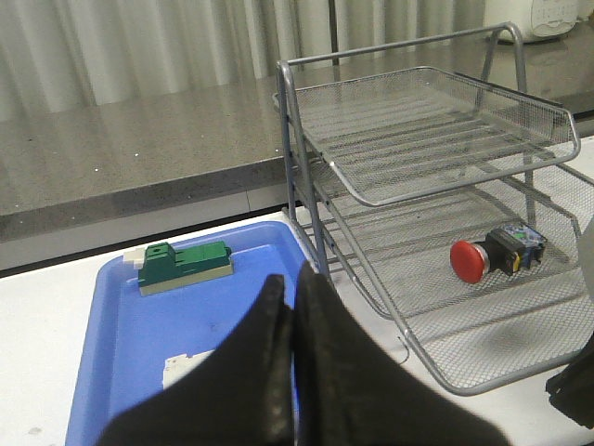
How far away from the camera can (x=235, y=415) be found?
0.061 metres

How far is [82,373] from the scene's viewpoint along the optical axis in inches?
17.67

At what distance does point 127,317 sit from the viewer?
556 millimetres

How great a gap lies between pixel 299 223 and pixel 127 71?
2.668 ft

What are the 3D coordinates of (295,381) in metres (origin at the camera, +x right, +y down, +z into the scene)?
(-0.001, 0.042, 0.108)

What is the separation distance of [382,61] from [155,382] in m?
1.091

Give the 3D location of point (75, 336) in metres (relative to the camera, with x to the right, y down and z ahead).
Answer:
(-0.261, 0.158, 0.539)

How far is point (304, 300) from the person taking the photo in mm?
103

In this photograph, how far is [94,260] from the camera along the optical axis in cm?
68.8

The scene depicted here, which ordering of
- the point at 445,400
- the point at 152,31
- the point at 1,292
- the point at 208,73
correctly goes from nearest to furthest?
the point at 445,400 < the point at 1,292 < the point at 152,31 < the point at 208,73

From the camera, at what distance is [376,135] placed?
22.95 inches

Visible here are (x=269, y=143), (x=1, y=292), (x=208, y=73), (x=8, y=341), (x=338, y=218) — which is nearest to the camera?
(x=338, y=218)

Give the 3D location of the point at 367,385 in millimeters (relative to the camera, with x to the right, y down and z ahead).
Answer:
(11, 28, 69)

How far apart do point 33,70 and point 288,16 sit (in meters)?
0.670

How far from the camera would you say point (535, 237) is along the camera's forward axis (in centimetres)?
39.9

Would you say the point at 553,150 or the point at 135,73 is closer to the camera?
the point at 553,150

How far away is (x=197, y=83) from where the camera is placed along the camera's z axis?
130.2 cm

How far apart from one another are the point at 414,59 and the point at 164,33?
2.226 ft

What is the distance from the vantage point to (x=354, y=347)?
81 mm

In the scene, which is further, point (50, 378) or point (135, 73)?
point (135, 73)

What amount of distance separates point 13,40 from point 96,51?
19.4 centimetres

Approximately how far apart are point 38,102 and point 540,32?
133.8 cm

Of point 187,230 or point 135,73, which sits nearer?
point 187,230
